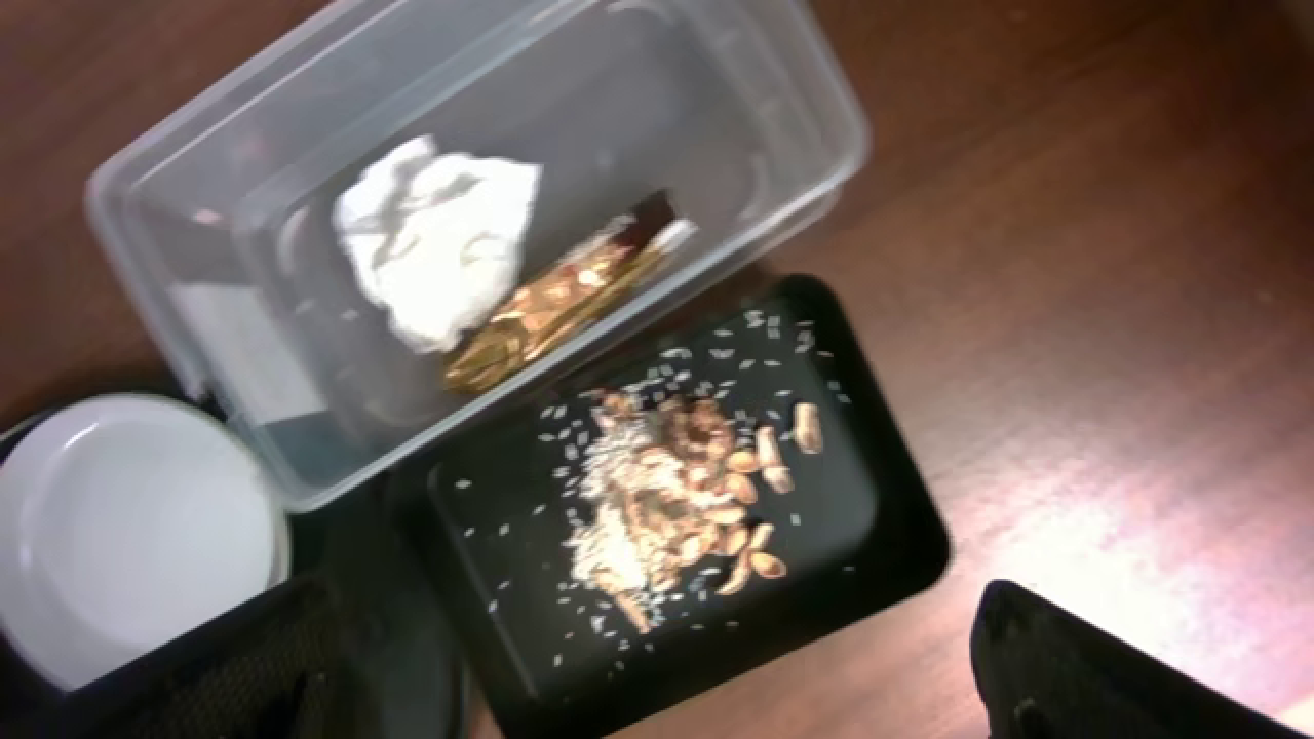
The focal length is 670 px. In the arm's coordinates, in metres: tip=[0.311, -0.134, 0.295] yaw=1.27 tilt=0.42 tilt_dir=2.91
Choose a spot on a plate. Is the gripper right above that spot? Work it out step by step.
Plate: pixel (144, 526)
Going straight down, the gripper lands at: (668, 425)
Error right in the image ≈ -0.322 m
Error up in the image ≈ -0.068 m
Image right, in the arm's axes = (cos(yaw), sin(yaw)) = (cos(1.27), sin(1.27)) = (0.296, 0.955)
Image up, in the arm's axes = (-sin(yaw), cos(yaw)) = (-0.955, 0.296)
Move = error right · image right + error up · image up = -0.322 · (0.296, 0.955) + (-0.068) · (-0.955, 0.296) = (-0.030, -0.328) m
New position = tip + move = (0.311, -0.134) + (-0.030, -0.328) = (0.281, -0.462) m
Length of the move = √((-0.030)² + (-0.328)²) = 0.329 m
Lined up (within 0.02 m)? 0.329 ≥ 0.02, so no
